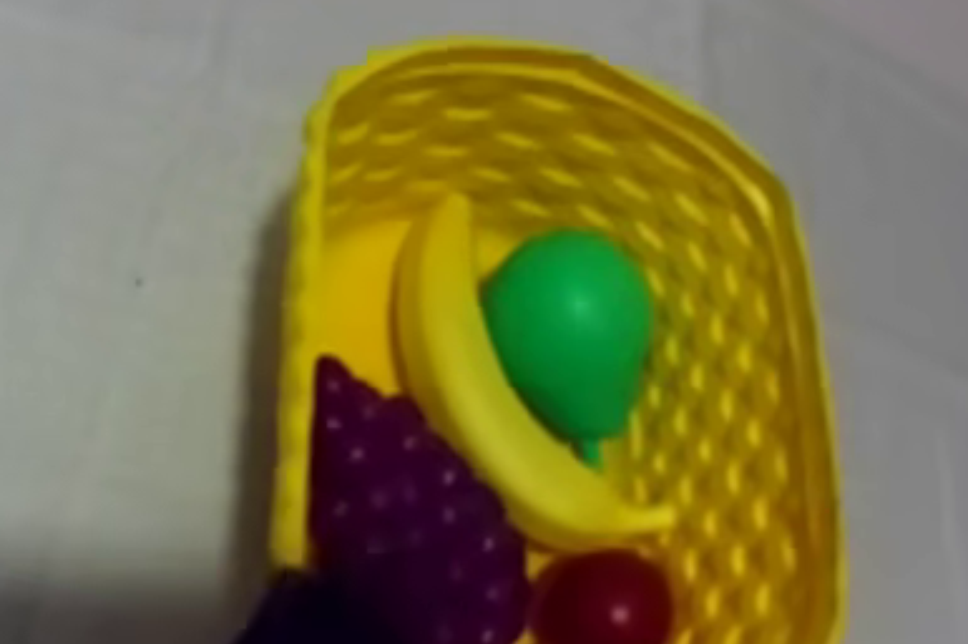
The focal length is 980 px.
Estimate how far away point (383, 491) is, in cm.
28.4
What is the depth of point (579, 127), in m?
0.325
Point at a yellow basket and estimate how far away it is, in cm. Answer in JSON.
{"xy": [737, 192], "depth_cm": 32.0}
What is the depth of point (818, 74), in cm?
48.6
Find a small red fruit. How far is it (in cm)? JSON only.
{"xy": [604, 615], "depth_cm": 30.2}
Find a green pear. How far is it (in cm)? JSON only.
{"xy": [569, 328], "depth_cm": 32.8}
